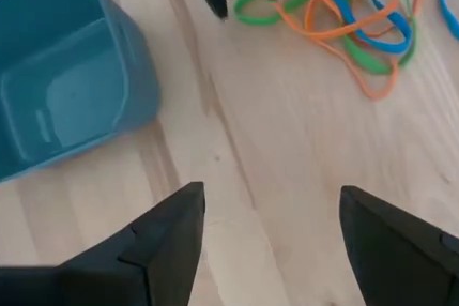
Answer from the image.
wrist-cam end effector alignment to the teal basket @ (39,66) (centimetres; count right and up as positive): -17, 1
the teal basket @ (39,66) forward distance from tips along the approach axis (centimetres): 18
